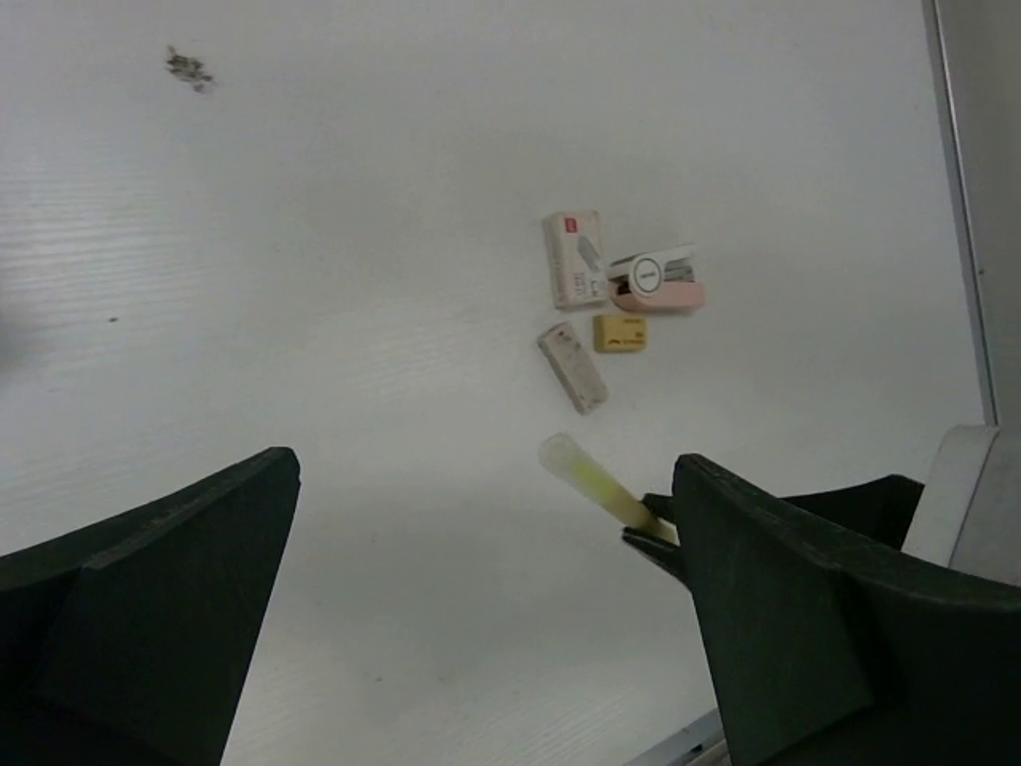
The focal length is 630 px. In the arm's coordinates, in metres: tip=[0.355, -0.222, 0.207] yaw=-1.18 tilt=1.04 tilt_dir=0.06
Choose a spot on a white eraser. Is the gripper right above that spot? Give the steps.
White eraser: at (571, 235)
Where the gripper would land: (318, 449)
Error right in the picture ≈ 0.136 m
Error up in the picture ≈ 0.122 m
Picture right, in the arm's axes = (cos(yaw), sin(yaw)) = (cos(-1.18), sin(-1.18)) = (0.381, -0.925)
Picture up, in the arm's axes = (-sin(yaw), cos(yaw)) = (0.925, 0.381)
Move = error right × picture right + error up × picture up = 0.136 × (0.381, -0.925) + 0.122 × (0.925, 0.381) = (0.165, -0.079) m
New position = tip + move = (0.355, -0.222) + (0.165, -0.079) = (0.520, -0.301) m
Distance to move = √(0.165² + (-0.079)²) = 0.183 m
Lined up (within 0.02 m)? 0.183 ≥ 0.02, so no
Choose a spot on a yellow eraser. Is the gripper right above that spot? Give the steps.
Yellow eraser: at (614, 331)
Where the gripper would land: (318, 449)
Error right in the picture ≈ 0.171 m
Error up in the picture ≈ 0.070 m
Picture right, in the arm's axes = (cos(yaw), sin(yaw)) = (cos(-1.18), sin(-1.18)) = (0.381, -0.925)
Picture up, in the arm's axes = (-sin(yaw), cos(yaw)) = (0.925, 0.381)
Move = error right × picture right + error up × picture up = 0.171 × (0.381, -0.925) + 0.070 × (0.925, 0.381) = (0.130, -0.132) m
New position = tip + move = (0.355, -0.222) + (0.130, -0.132) = (0.485, -0.354) m
Distance to move = √(0.130² + (-0.132)²) = 0.185 m
Lined up (within 0.02 m)? 0.185 ≥ 0.02, so no
